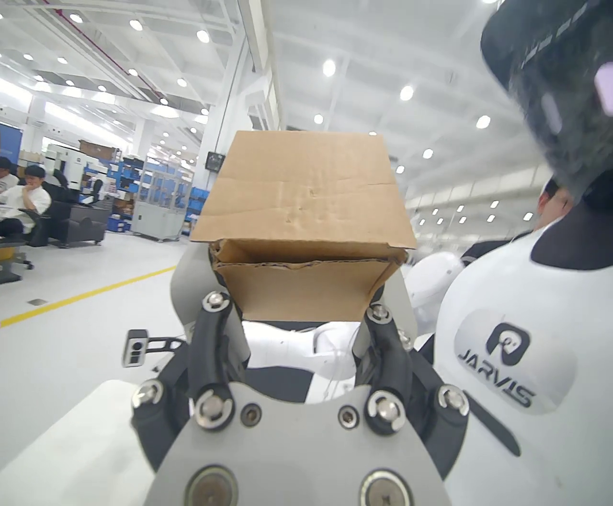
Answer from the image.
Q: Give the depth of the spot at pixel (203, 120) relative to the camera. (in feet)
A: From the viewpoint of this photo, the spot at pixel (203, 120) is 24.1ft away.
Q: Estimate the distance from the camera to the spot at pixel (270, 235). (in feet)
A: The distance between the lens and the spot at pixel (270, 235) is 0.3ft.
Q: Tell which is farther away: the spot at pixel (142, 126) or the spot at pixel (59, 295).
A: Measured from the camera, the farther of the spot at pixel (142, 126) and the spot at pixel (59, 295) is the spot at pixel (142, 126).
